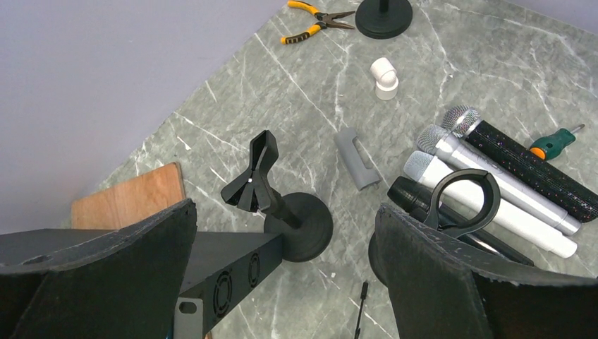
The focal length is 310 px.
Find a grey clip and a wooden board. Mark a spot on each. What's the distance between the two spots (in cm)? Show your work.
Grey clip: pixel (366, 176), depth ≈ 47.7 cm
Wooden board: pixel (119, 206), depth ≈ 55.4 cm
Gap across the image ≈ 43.8 cm
Depth gap = 55.4 - 47.7 = 7.7 cm
Total distance = sqrt(gap across the image^2 + depth gap^2) = sqrt(43.8^2 + 7.7^2) = 44.5 cm
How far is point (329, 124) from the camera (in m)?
0.545
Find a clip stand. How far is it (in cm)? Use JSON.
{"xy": [302, 240], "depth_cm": 46.4}
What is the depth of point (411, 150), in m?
0.499
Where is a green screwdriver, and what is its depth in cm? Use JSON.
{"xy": [546, 147], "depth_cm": 43.2}
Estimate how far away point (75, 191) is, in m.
0.569
